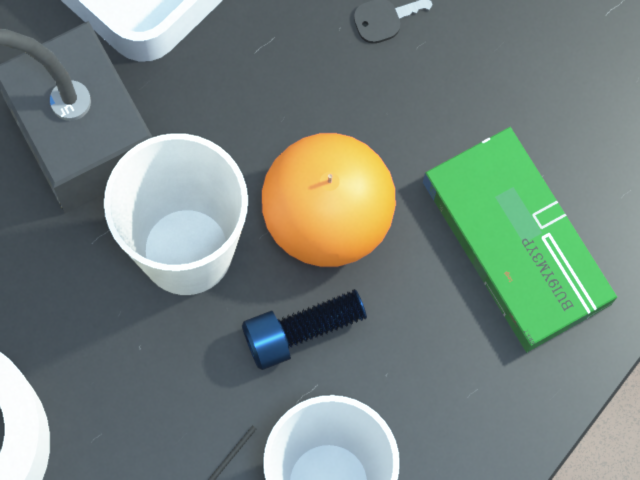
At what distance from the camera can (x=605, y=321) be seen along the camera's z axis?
1051 mm

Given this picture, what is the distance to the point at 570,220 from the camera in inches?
42.05

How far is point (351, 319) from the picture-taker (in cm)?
103.1

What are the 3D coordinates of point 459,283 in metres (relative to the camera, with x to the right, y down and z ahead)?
(0.085, 0.026, 1.056)

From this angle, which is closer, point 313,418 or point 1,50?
point 313,418

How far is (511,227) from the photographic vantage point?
41.10 inches

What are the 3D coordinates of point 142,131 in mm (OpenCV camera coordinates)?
(-104, -64, 1022)

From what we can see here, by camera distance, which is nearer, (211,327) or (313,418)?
(313,418)

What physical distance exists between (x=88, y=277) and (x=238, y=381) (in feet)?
0.37

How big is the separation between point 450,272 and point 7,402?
27.6 cm

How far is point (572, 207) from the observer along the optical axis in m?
1.07

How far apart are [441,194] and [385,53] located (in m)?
0.11

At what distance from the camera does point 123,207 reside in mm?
992

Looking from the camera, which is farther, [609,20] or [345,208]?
[609,20]

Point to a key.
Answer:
[384, 18]

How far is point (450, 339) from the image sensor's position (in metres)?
1.05

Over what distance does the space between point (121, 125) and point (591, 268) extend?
291 mm

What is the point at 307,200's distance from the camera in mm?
995

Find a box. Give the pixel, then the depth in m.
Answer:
[519,239], 1.042 m
